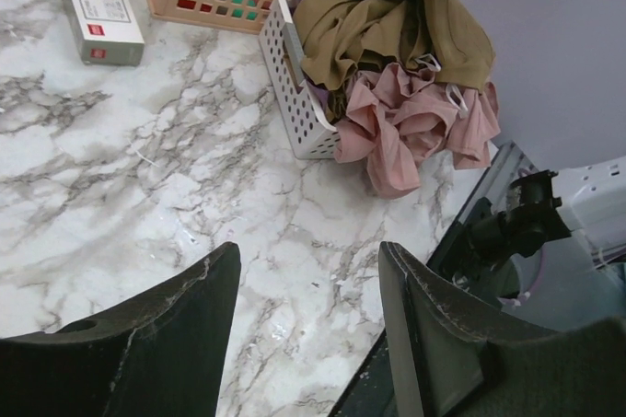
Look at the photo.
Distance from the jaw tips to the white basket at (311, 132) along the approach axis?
Around 0.269 metres to go.

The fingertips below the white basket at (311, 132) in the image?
Yes.

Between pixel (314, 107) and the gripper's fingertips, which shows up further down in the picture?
The gripper's fingertips are further down in the picture.

